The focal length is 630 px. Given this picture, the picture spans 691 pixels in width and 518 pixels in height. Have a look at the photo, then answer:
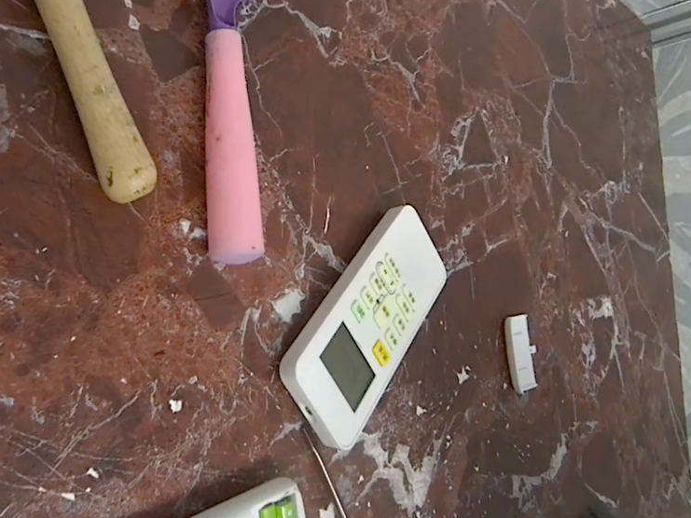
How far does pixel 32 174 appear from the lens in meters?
0.23

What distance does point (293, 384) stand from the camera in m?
0.30

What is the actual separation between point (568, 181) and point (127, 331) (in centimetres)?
43.7

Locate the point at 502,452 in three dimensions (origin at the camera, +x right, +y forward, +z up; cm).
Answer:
(10.1, 45.8, -11.9)

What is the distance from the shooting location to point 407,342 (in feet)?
1.19

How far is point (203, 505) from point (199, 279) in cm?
9.1

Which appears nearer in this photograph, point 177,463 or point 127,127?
point 127,127

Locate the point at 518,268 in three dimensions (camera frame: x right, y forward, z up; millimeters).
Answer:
(125, 497, -4)

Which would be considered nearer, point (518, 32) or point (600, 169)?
point (518, 32)

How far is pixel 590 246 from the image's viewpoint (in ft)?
1.96

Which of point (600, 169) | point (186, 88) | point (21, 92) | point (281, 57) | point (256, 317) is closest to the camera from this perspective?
point (21, 92)

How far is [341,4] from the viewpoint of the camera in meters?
0.37

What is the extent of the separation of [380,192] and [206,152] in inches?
5.28

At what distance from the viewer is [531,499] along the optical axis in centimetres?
47.7

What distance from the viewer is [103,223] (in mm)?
250

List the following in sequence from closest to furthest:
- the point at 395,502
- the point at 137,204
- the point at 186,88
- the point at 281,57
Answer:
the point at 137,204
the point at 186,88
the point at 281,57
the point at 395,502

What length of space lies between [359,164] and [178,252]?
0.14 meters

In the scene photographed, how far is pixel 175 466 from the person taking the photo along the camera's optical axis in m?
0.27

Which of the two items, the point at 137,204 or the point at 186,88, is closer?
the point at 137,204

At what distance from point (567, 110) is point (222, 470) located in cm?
45.1

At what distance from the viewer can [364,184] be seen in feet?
1.23

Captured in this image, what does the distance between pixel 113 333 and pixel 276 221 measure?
102 mm

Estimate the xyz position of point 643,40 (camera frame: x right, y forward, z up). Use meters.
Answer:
(0.340, 0.759, 0.241)
